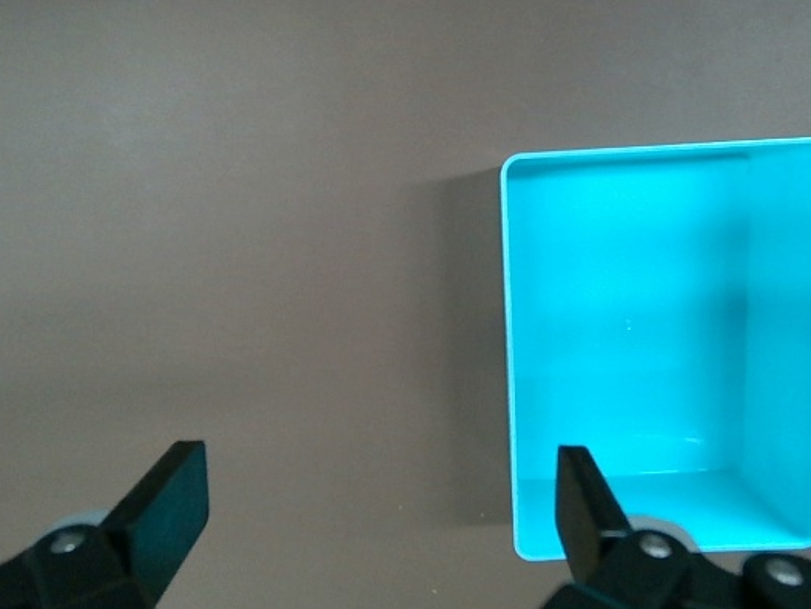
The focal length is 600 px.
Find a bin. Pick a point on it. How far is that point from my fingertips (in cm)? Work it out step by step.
Where the fingertips would meet: at (387, 458), depth ≈ 16.4 cm
Bin: at (668, 349), depth ≈ 54.2 cm
Ahead = object depth - fingertip depth = 54.2 - 16.4 = 37.8 cm
Right of the fingertips ≈ 23.1 cm
Down from the fingertips ≈ 3.9 cm
Distance = √(ahead² + right² + down²) = √(37.8² + 23.1² + 3.9²) = 44.5 cm
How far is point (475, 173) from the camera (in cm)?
52.6
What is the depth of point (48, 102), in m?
0.526
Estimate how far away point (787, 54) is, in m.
0.507
